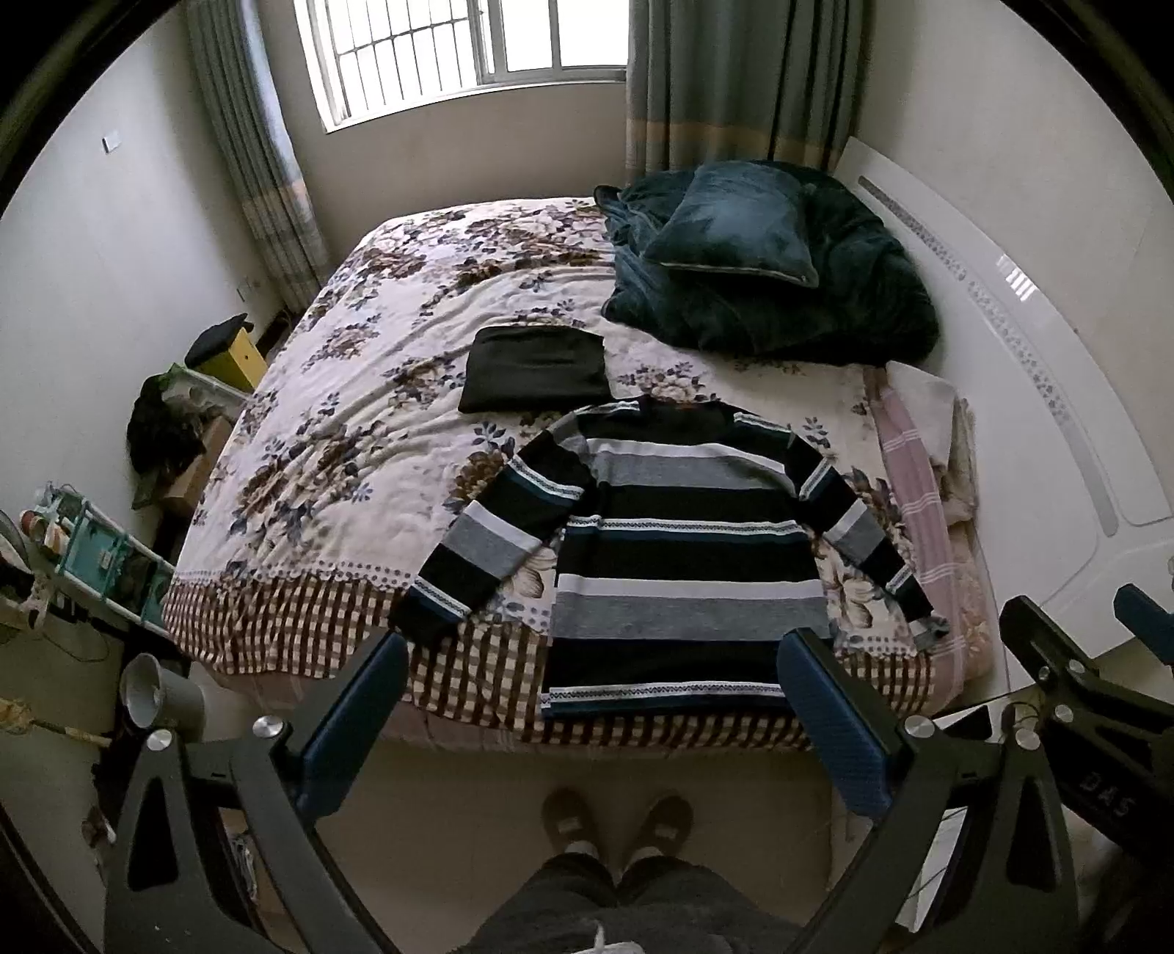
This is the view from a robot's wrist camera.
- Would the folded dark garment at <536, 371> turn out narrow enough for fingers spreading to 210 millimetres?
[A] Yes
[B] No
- B
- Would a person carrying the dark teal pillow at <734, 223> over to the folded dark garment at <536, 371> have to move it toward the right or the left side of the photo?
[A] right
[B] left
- B
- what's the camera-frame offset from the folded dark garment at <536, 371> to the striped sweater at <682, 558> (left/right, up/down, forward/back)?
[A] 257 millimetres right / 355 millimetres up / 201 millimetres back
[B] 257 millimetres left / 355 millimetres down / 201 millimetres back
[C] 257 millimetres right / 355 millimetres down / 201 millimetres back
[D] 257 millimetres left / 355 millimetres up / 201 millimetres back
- C
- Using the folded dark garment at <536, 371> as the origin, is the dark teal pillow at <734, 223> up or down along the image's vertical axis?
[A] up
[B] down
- A
